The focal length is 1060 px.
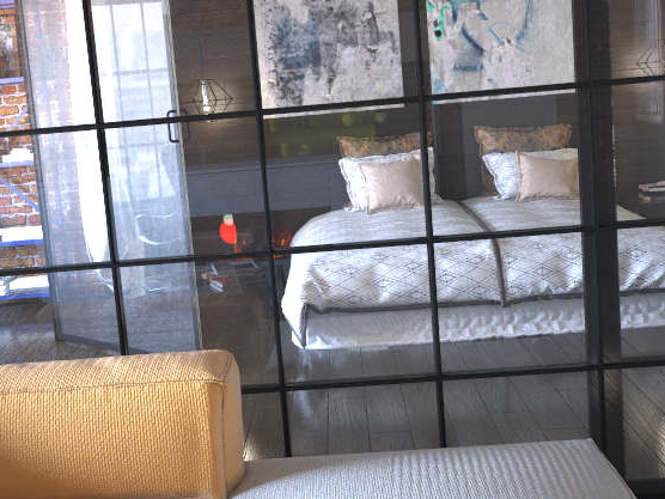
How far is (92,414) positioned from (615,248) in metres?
1.43

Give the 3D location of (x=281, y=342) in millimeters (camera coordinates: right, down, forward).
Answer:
(-139, 254, 2883)

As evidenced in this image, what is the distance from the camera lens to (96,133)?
280cm

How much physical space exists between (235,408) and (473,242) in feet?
2.71

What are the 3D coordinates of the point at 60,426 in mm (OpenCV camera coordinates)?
(-606, 394, 2326)

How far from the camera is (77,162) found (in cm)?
281

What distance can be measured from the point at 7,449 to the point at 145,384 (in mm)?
336

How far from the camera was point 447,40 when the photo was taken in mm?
2766

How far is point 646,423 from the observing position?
9.56 ft

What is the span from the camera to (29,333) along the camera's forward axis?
9.46 feet

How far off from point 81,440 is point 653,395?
5.04 ft

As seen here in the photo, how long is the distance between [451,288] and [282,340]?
48 cm

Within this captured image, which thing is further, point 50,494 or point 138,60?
point 138,60

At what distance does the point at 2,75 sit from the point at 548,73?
143 cm

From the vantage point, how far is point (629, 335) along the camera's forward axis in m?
2.88

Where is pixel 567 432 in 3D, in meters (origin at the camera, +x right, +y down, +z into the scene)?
(0.64, 0.50, 2.92)

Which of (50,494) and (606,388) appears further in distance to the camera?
(606,388)

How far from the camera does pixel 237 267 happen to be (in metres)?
2.85

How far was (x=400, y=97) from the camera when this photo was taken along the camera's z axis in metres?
2.79

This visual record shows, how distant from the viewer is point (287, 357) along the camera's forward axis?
2.89 meters

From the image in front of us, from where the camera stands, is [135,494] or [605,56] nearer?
[135,494]
